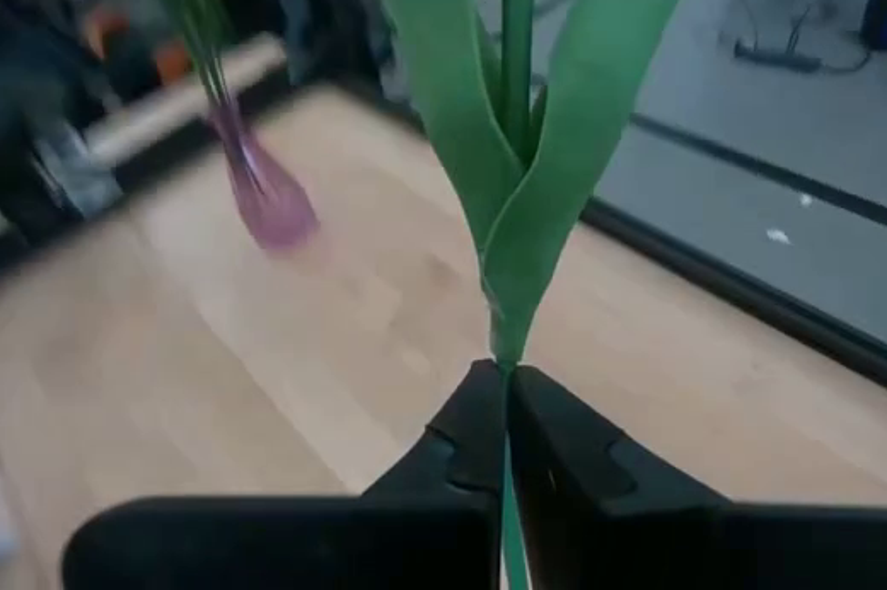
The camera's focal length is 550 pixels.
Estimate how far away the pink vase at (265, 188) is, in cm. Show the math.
Physical size ≈ 14.4 cm
Endpoints: (224, 106), (293, 244)
Apparent size = √((293 - 224)² + (244 - 106)²) = 154 px
Distance from the camera = focal length × physical size / apparent size = 550 × 14.4 / 154 = 51.4 cm
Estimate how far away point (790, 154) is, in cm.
172.7
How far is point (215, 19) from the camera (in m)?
0.388
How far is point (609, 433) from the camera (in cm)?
7.4
